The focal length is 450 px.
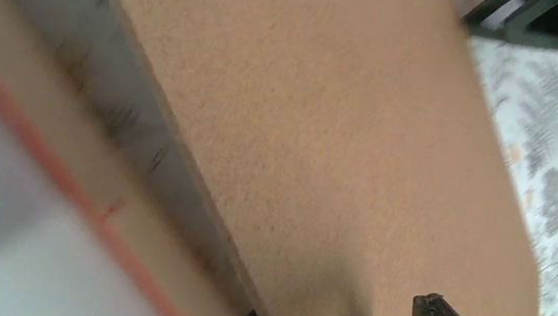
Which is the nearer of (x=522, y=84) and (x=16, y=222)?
(x=16, y=222)

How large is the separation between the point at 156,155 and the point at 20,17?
2.29 inches

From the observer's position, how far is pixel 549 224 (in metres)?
0.372

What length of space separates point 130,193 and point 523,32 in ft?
0.830

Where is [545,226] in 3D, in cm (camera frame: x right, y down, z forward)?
(23.5, 6.1, 36.5)

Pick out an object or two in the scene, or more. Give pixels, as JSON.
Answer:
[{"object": "board", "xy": [317, 117]}]

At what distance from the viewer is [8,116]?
0.142m

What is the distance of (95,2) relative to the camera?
0.161 meters

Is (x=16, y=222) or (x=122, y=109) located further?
(x=122, y=109)

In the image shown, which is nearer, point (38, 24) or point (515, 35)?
point (38, 24)

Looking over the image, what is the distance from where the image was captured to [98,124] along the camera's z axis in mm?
157

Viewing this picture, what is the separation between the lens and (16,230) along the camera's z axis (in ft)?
0.458

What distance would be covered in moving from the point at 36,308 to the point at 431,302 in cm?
11.5

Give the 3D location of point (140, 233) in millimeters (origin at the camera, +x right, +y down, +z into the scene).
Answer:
(-46, 26, 160)

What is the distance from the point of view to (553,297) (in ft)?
1.172

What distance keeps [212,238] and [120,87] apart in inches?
2.49

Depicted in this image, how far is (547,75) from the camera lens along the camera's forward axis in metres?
0.410

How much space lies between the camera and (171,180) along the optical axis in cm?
16.9
